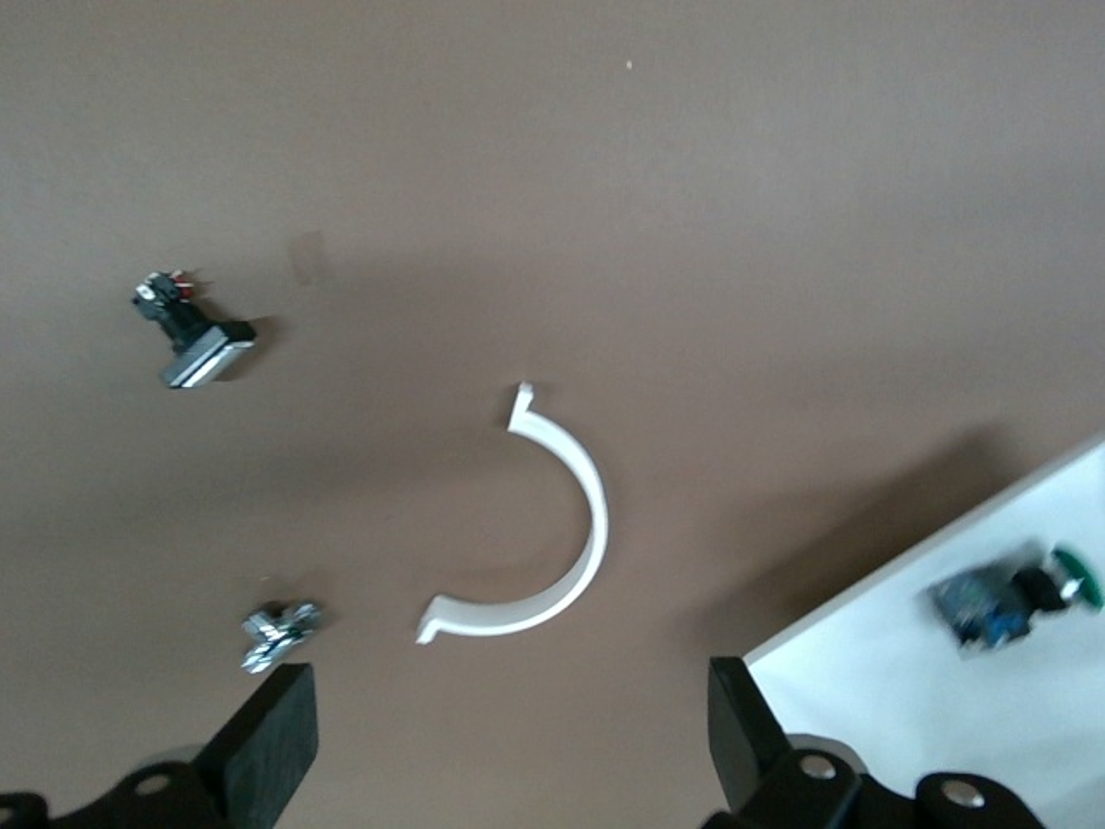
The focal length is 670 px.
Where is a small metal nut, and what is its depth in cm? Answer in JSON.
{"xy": [278, 638], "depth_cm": 46.6}
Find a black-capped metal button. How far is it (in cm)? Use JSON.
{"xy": [187, 337], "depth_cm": 39.6}
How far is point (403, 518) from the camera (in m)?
0.457
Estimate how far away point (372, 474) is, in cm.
44.7
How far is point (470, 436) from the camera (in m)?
0.441
